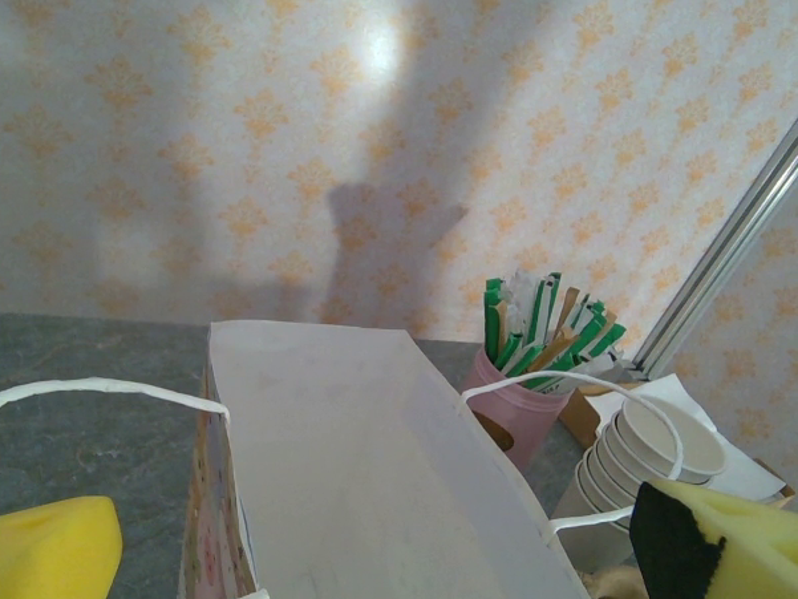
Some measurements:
Where's the paper bag at pixel (387, 518) relative to you, gripper frame, all three ways? In centimetres, please. Use signs: + is right and up and forward. -> (0.9, -19.2, 17.5)
